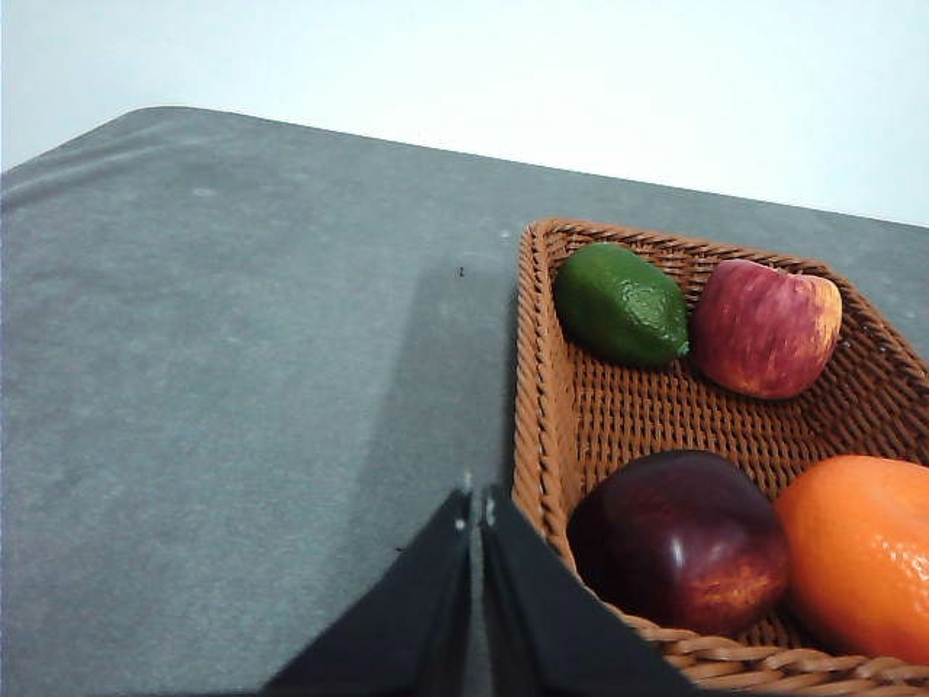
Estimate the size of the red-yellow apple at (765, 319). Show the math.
Actual size ~ 6.4 cm
Endpoints: (749, 393), (777, 270)
Size in pixels = sqrt((777 - 749)**2 + (393 - 270)**2) = 126 px
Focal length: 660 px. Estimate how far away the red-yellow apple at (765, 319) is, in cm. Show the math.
Depth = focal length * actual size / size in pixels = 660 * 6.4 / 126 = 33.5 cm
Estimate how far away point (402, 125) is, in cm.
70.2
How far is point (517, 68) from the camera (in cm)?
66.7
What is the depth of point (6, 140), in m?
0.728
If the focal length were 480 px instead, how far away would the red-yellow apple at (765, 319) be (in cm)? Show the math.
Depth = focal length * actual size / size in pixels = 480 * 6.4 / 126 = 24.4 cm
